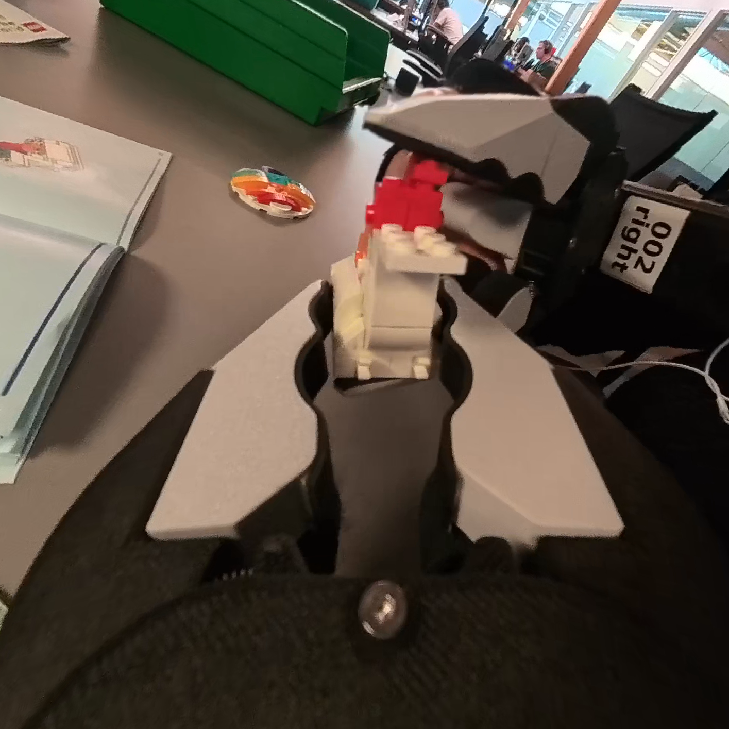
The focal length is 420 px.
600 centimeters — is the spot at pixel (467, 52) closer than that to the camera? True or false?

true

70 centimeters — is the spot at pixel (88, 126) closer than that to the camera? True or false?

true

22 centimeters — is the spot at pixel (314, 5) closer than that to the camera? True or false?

false

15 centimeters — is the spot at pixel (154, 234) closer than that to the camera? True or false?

false

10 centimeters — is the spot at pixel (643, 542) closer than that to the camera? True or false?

true

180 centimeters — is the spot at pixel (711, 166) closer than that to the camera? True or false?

false

